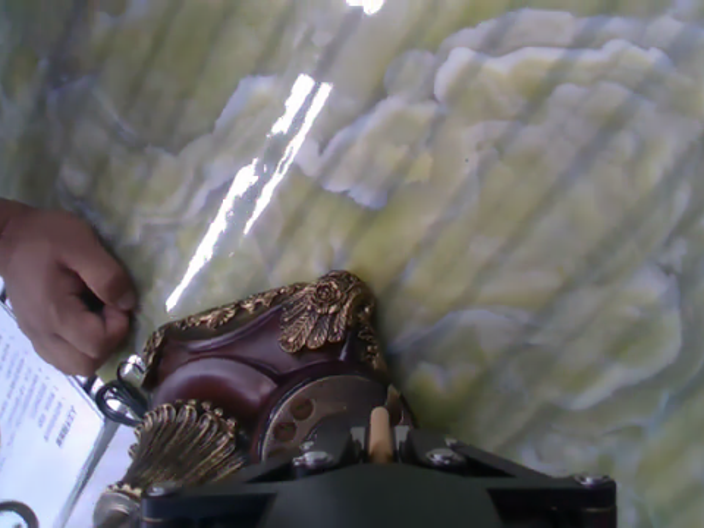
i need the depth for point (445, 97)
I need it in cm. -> 36.3 centimetres
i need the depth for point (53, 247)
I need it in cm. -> 51.3 centimetres
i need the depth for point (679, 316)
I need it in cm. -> 32.6 centimetres
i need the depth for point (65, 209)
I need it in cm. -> 55.1 centimetres
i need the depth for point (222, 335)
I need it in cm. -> 42.2 centimetres
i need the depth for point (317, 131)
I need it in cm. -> 41.1 centimetres
